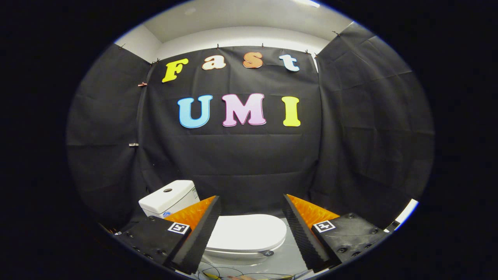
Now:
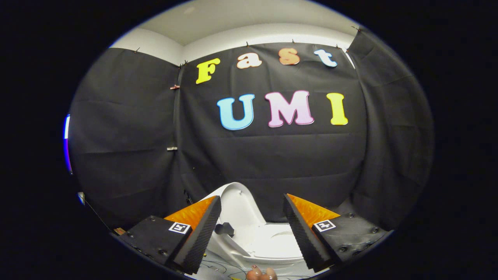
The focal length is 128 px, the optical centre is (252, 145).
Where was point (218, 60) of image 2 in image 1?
[186, 61]
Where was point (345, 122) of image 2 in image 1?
[298, 124]
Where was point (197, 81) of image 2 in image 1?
[163, 80]
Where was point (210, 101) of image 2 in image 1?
[172, 100]
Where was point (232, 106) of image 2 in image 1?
[191, 106]
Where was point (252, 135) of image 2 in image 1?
[207, 133]
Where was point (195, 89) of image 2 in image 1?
[160, 87]
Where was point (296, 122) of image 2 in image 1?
[249, 122]
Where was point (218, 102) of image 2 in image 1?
[179, 101]
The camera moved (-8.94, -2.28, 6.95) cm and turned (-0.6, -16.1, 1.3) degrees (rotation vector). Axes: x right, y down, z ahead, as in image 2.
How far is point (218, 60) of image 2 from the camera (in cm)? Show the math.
Match in image 1: (186, 61)
Lens distortion: too large to triangulate
Estimated depth ≈ 115.7 cm
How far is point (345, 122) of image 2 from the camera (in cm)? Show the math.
Match in image 1: (298, 124)
Lens distortion: too large to triangulate
Estimated depth ≈ 86.3 cm
